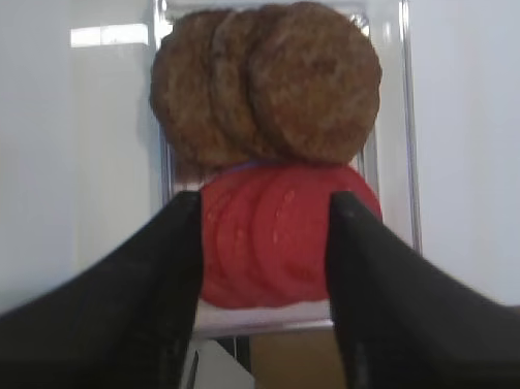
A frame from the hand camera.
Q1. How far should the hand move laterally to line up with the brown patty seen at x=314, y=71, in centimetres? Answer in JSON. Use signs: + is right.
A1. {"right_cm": 2.5}

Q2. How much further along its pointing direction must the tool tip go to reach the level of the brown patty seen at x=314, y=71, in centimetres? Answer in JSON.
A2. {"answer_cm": 14.9}

